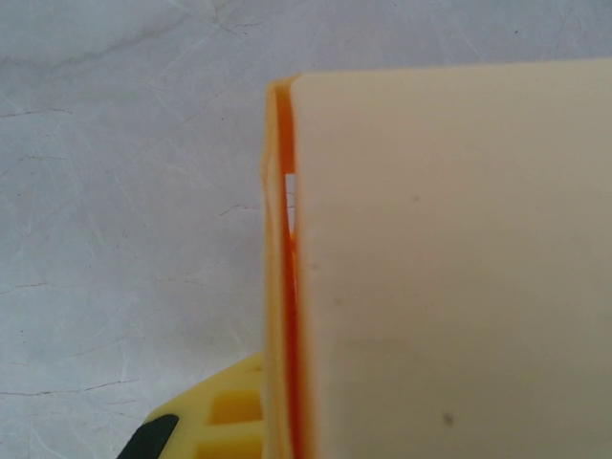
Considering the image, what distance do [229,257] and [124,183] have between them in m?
0.043

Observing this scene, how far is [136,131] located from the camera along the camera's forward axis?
0.411 feet

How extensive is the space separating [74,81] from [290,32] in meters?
0.075

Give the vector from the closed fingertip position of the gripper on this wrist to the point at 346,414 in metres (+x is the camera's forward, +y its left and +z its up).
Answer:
(-0.036, -0.006, 0.007)

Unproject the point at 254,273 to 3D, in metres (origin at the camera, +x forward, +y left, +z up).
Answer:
(0.127, 0.016, -0.015)

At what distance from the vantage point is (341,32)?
13.4 cm

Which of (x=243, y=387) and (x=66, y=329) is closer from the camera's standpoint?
(x=243, y=387)

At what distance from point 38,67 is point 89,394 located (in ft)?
0.357

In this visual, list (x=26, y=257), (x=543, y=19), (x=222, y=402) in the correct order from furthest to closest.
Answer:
(x=543, y=19) → (x=26, y=257) → (x=222, y=402)

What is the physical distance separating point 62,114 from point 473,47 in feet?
0.484

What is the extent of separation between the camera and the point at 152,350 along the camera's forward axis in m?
0.123

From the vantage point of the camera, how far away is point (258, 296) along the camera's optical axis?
12.7cm

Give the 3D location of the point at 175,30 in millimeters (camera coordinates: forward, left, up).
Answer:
(128, 43, 69)

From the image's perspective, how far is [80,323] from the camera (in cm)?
12.1

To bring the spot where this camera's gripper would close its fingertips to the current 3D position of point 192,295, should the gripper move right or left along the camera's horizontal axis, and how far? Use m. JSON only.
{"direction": "left", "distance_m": 0.037}

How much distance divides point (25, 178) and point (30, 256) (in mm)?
26

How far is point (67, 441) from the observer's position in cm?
11.9

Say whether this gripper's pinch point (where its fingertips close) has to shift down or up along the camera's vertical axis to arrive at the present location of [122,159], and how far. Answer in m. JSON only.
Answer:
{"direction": "up", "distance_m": 0.059}

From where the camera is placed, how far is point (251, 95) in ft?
0.426

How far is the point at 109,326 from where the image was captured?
12.2 cm

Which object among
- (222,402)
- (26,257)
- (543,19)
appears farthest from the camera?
(543,19)

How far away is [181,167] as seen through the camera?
0.415ft

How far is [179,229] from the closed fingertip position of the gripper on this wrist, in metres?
0.064

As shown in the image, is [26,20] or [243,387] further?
[26,20]

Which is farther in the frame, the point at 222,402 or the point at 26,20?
the point at 26,20

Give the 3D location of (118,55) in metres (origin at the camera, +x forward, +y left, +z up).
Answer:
(0.126, 0.062, 0.059)
